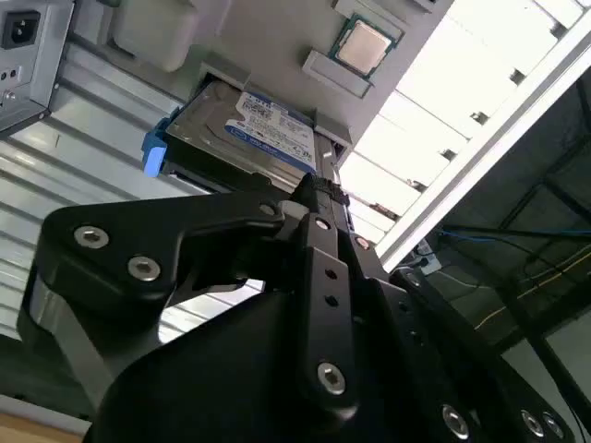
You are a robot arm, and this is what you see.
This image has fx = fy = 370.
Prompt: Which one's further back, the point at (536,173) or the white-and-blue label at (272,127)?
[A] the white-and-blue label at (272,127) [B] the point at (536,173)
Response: B

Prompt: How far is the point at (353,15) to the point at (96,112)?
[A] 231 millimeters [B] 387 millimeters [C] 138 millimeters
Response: A

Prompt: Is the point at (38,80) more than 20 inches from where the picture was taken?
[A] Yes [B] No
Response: B

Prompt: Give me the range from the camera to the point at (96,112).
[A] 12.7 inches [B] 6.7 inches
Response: A

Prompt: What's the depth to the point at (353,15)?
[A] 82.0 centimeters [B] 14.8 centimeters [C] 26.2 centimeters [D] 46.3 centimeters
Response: C

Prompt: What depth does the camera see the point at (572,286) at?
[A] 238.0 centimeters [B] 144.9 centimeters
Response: B

